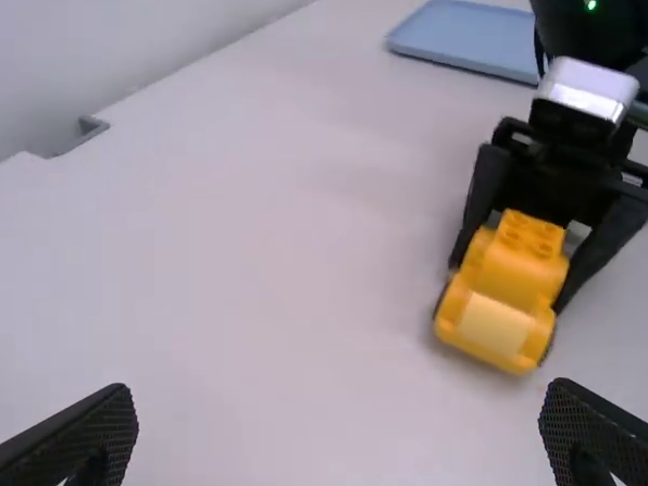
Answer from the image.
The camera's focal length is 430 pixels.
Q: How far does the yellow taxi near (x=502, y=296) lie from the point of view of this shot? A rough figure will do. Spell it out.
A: Eight inches
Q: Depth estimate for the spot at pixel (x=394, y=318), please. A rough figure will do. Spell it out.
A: Ten inches
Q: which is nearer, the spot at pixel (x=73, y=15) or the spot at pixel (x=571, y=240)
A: The spot at pixel (x=571, y=240)
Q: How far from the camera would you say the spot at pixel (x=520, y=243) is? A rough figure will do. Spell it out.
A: Nine inches
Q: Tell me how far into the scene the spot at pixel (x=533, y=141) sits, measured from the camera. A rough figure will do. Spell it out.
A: Ten inches
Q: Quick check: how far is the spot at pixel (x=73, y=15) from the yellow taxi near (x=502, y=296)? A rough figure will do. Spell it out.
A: Seventeen inches
